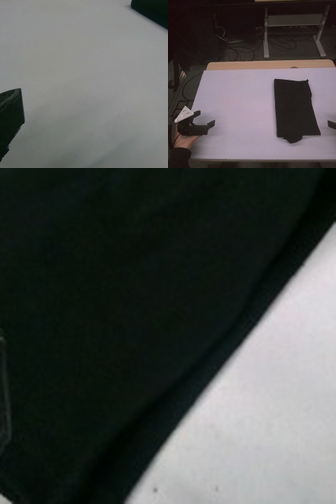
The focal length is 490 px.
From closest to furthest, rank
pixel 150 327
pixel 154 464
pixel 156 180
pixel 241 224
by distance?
pixel 154 464
pixel 150 327
pixel 241 224
pixel 156 180

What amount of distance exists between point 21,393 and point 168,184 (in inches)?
5.13

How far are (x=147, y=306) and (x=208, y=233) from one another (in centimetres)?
4.9

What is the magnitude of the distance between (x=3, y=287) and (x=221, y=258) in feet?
0.33

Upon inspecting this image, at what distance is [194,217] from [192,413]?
0.10m

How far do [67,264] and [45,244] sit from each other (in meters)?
0.02

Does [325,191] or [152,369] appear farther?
[325,191]

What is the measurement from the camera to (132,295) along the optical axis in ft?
0.70

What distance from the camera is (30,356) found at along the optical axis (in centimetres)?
19.8

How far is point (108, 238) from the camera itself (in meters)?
0.24

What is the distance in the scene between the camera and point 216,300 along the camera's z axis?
20.1 cm

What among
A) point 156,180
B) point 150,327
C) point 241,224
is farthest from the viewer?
point 156,180

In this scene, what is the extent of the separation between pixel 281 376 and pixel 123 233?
0.11m

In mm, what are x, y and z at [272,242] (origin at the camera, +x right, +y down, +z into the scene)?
(45, -40, 204)

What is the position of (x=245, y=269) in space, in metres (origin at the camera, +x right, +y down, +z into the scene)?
(0.034, -0.029, 0.205)

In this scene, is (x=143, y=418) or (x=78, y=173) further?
(x=78, y=173)

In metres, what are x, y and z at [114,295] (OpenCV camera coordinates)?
(-0.023, -0.018, 0.215)

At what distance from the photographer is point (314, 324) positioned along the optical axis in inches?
7.35

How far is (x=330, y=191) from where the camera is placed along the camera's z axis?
0.22 m

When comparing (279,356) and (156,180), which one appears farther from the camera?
(156,180)

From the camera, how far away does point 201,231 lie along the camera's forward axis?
0.23m

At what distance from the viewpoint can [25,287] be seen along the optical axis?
0.22 m

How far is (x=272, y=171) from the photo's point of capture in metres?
0.22
